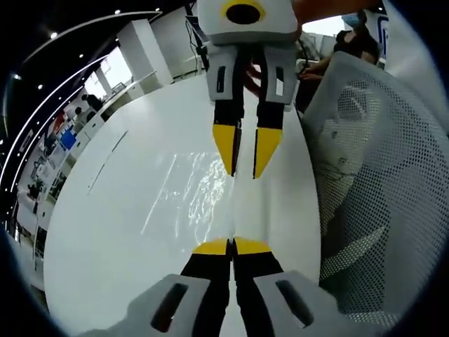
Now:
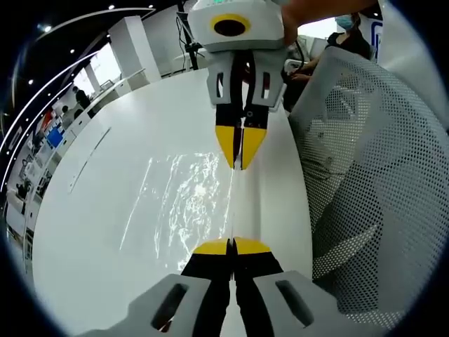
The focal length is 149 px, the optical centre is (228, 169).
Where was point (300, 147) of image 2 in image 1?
[312, 149]
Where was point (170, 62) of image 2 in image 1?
[180, 64]
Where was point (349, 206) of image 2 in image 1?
[358, 208]
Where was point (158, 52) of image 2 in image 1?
[169, 54]
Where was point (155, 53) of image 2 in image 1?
[166, 55]
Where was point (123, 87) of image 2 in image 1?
[135, 90]
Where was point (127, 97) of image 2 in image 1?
[140, 100]
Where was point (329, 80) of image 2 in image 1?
[338, 80]
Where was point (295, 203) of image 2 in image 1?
[306, 205]
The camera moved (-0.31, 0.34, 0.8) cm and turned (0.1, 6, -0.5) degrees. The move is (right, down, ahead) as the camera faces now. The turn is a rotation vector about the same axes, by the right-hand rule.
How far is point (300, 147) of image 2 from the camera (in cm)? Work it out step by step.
In image 1: (312, 149)
Lens distortion: too large to triangulate
Depth ≈ 22.9 cm
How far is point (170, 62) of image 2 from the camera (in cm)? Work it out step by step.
In image 1: (180, 64)
Lens distortion: too large to triangulate
Depth ≈ 337.4 cm
